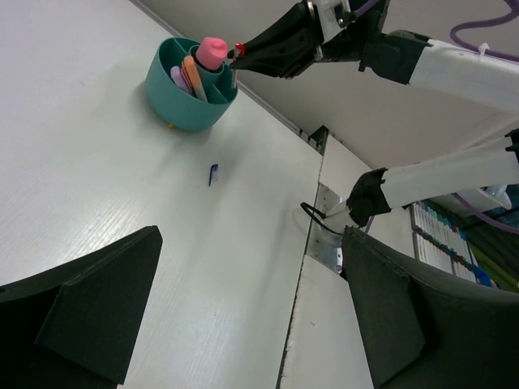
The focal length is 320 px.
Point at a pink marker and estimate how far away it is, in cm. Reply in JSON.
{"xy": [212, 53], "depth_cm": 48.7}
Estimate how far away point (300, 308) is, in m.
0.542
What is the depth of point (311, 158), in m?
0.782
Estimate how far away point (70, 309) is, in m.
0.082
